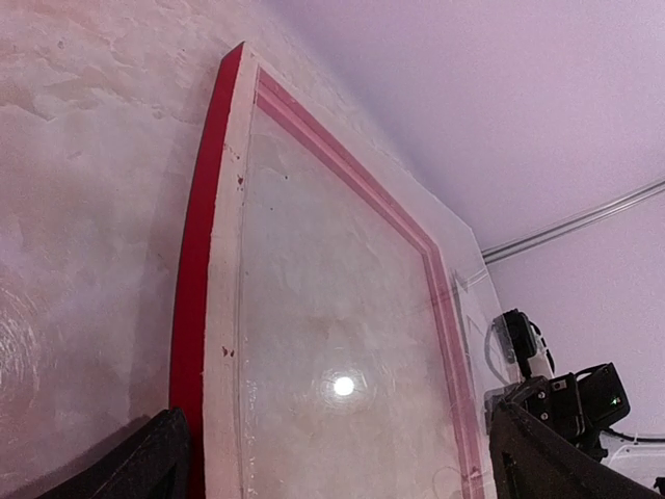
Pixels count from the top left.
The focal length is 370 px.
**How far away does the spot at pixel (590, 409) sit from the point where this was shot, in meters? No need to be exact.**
0.27 meters.

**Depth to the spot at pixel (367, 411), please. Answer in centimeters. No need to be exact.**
21 centimeters.

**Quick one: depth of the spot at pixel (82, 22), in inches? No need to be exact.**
5 inches.

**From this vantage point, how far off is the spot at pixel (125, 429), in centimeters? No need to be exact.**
9 centimeters.

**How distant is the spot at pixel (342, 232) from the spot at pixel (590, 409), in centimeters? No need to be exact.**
29 centimeters.

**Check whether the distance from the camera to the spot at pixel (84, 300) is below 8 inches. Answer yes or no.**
Yes.

